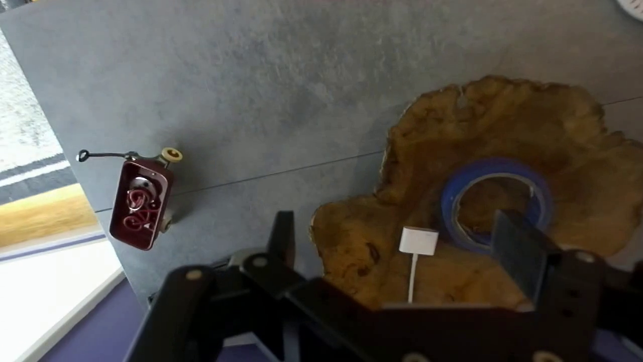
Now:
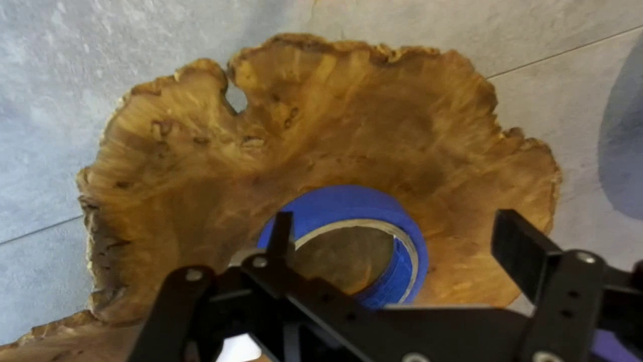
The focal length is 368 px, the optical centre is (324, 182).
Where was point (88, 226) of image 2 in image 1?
[387, 151]
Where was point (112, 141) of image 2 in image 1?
[406, 115]
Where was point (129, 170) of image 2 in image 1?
[408, 129]
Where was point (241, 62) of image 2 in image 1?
[469, 86]
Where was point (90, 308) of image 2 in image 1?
[374, 191]
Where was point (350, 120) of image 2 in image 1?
[514, 118]
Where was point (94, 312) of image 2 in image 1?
[375, 193]
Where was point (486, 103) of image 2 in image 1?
[597, 114]
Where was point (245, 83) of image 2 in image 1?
[468, 95]
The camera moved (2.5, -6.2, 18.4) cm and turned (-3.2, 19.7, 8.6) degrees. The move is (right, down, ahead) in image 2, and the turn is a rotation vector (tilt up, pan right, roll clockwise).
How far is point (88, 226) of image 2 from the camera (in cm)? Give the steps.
In image 1: (387, 151)
Lens distortion: small
Corrected for the turn = (387, 151) rotated by (3.2, -19.7, -8.6) degrees = (253, 130)
Parallax in x = 253 − 88 = 165 px
Pixels from centre = 253 − 324 = -71 px
Depth = (focal length × move right − pixels from centre × move ahead) / parallax = (368 × 2.5 − (-71) × 18.4) / 165 = (920 − (-1306.4)) / 165 = 2226.4 / 165 = 13.5 cm
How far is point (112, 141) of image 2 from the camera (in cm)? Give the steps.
In image 1: (406, 115)
Lens distortion: small
Corrected for the turn = (406, 115) rotated by (3.2, -19.7, -8.6) degrees = (266, 92)
Parallax in x = 266 − 112 = 154 px
Pixels from centre = 266 − 324 = -58 px
Depth = (focal length × move right − pixels from centre × move ahead) / parallax = (368 × 2.5 − (-58) × 18.4) / 154 = (920 − (-1067.2)) / 154 = 1987.2 / 154 = 12.9 cm
